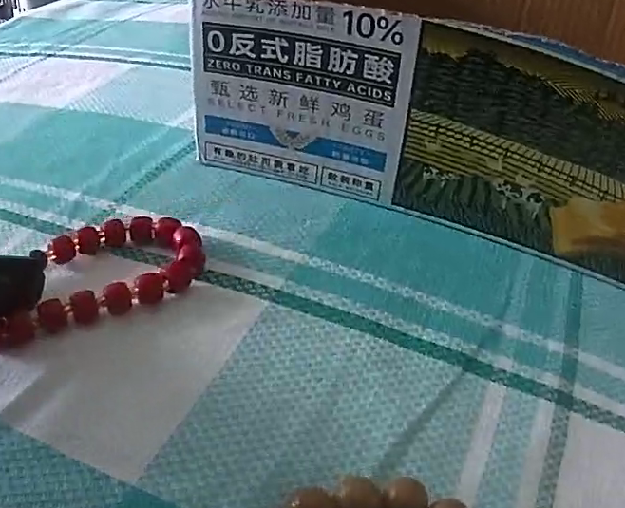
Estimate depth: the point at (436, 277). 203 mm.
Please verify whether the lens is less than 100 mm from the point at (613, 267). Nope.
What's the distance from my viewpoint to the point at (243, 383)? 155 mm.
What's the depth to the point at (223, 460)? 135 mm.
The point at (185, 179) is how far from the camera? 239 mm.
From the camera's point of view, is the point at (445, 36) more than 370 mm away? Nope.
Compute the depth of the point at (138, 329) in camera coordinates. 168 mm.
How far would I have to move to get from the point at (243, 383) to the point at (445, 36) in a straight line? 132 mm.
